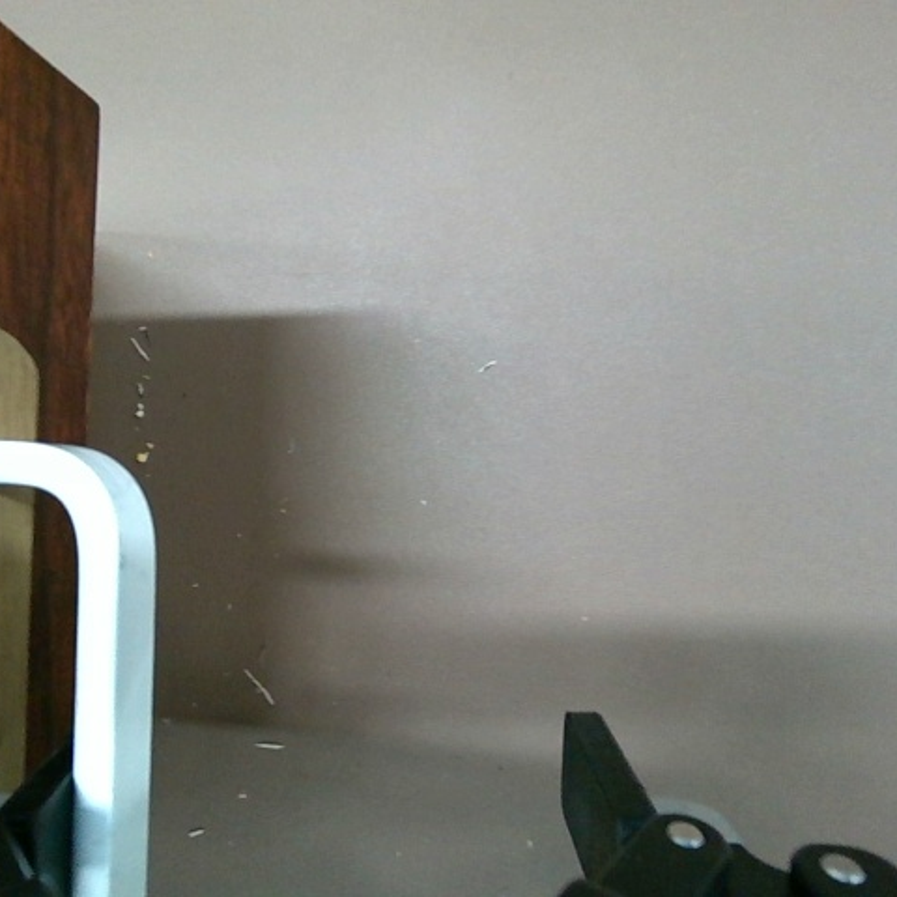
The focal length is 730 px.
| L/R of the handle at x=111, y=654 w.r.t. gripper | left |
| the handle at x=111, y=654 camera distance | 4.7 inches |
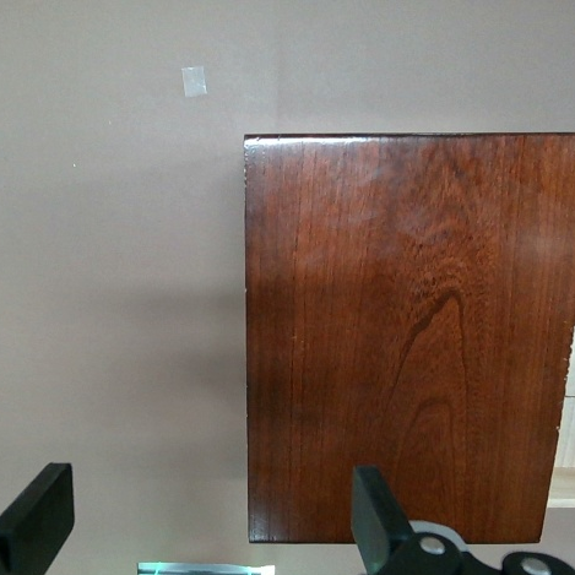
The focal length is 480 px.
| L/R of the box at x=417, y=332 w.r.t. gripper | right |
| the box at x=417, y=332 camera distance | 14.5 inches |
